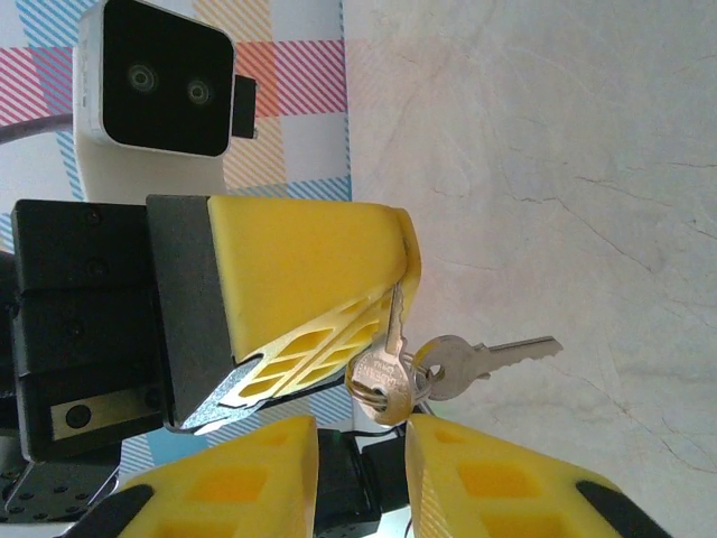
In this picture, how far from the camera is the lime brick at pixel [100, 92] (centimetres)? I can't see the lime brick here.
Where in the image can you see a key? [389, 356]
